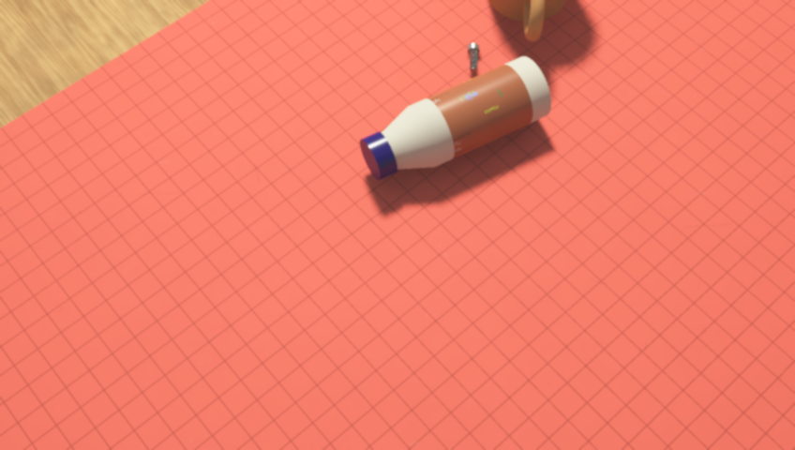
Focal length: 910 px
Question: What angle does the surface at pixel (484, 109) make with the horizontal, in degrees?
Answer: 31

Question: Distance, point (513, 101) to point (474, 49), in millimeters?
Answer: 81

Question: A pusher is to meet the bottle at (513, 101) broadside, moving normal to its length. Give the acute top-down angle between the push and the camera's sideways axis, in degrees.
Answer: 62

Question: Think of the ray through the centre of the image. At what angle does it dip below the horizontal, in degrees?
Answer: 61

